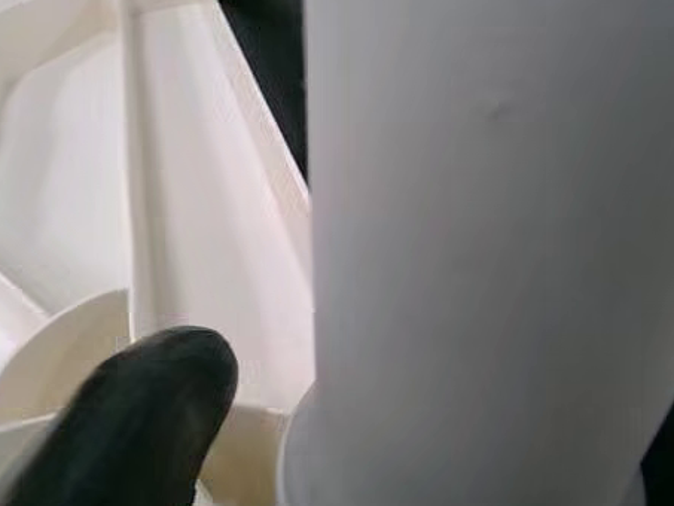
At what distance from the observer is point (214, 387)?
82 mm

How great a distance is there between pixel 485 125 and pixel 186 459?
5.1 centimetres

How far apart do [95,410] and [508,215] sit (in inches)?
2.04

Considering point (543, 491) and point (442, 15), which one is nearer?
point (442, 15)

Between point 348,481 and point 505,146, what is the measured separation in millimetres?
36

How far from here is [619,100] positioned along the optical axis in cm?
3.6

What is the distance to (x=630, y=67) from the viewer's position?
0.113 feet

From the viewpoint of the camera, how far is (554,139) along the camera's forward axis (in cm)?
3.8

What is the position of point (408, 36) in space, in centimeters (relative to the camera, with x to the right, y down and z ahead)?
(0.4, -1.2, 3.4)

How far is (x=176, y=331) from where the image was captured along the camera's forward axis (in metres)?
0.10

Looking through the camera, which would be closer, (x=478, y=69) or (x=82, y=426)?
(x=478, y=69)

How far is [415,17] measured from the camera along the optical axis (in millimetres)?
33

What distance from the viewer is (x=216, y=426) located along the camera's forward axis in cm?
7.9

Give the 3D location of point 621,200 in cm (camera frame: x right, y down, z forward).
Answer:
(1.8, -0.3, 3.8)

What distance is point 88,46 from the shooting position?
36.1 centimetres

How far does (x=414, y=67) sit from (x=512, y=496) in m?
0.04

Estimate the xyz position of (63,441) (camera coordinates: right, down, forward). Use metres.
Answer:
(-0.029, 0.020, 0.063)

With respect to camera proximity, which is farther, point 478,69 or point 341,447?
point 341,447

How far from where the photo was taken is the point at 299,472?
63 mm

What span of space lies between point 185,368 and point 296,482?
2.4 centimetres
